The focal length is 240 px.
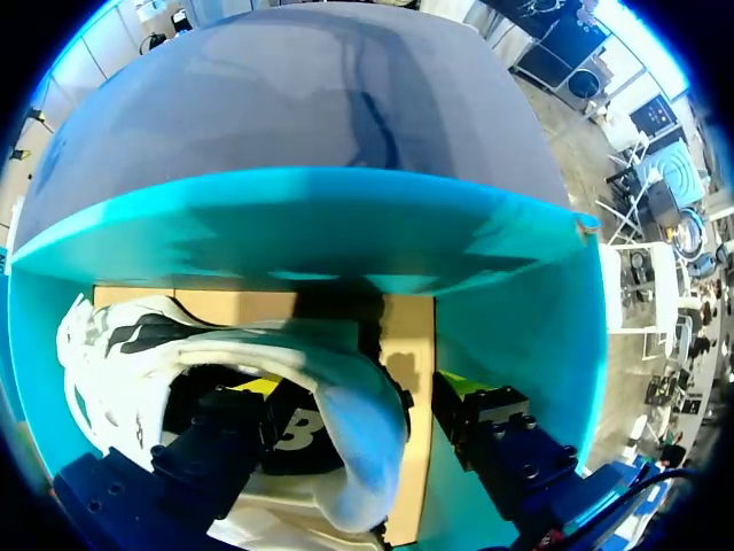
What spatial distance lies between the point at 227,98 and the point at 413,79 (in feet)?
0.759

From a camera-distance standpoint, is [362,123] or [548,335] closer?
[548,335]

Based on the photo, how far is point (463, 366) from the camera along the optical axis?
0.434 feet

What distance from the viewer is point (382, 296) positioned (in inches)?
6.90

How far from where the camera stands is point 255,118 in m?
0.191

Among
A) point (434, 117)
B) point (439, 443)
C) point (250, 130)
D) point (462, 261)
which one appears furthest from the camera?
point (434, 117)

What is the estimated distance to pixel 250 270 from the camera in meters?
0.101

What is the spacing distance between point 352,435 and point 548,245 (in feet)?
0.268

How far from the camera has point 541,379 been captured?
70 millimetres

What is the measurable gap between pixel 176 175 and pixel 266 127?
106mm

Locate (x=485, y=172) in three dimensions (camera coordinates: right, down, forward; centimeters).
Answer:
(12.7, -11.4, 21.5)

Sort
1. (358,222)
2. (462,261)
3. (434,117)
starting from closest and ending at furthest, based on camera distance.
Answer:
(358,222) < (462,261) < (434,117)

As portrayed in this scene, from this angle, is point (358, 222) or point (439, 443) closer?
point (358, 222)

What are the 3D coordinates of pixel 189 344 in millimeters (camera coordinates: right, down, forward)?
(-67, 24, 73)

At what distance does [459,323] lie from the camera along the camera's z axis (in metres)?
0.142

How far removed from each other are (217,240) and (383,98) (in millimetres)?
251

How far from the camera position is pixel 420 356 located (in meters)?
0.173

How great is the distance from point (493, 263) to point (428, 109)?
0.231 metres

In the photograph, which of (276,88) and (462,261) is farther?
(276,88)

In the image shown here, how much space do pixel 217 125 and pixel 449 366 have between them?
315mm

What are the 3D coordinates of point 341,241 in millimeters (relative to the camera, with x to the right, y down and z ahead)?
(-7, -11, 70)

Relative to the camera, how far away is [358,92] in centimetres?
21.1

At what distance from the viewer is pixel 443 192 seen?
0.046 m
